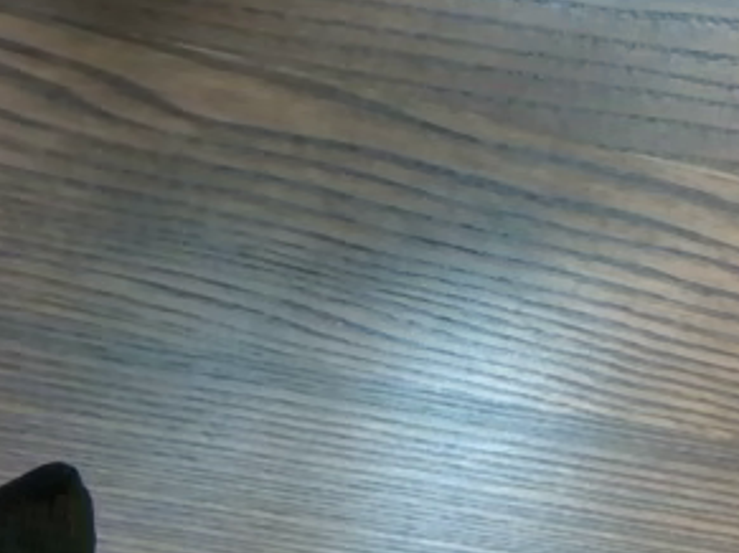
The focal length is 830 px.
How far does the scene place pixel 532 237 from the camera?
0.622ft

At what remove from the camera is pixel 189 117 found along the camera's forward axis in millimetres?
183

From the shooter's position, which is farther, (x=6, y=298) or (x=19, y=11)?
(x=6, y=298)

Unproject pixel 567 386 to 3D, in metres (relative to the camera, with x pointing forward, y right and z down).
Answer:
(0.209, 0.051, 0.028)

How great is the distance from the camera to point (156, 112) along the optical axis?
183 mm

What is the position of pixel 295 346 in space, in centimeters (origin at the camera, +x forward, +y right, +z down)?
(20.9, -1.7, 1.7)

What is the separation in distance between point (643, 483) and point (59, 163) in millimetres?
167

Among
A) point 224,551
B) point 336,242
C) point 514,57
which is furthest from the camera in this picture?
point 224,551

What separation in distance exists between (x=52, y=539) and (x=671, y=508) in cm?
18.4

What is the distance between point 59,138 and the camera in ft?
0.615

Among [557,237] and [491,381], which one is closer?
[557,237]

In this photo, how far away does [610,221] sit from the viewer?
0.186 metres

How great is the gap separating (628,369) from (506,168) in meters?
0.064

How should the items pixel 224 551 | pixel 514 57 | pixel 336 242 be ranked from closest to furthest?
pixel 514 57 → pixel 336 242 → pixel 224 551

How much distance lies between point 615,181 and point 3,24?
13.2cm

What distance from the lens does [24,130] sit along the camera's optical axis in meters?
0.187

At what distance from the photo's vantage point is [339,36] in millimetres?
171

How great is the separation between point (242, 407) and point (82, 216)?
60 mm

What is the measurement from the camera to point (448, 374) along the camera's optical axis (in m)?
0.210

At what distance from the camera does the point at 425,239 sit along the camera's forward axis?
0.192 meters

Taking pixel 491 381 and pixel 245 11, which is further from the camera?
pixel 491 381

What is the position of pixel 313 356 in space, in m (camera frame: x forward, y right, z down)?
(0.210, -0.013, 0.019)

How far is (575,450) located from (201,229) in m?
0.111
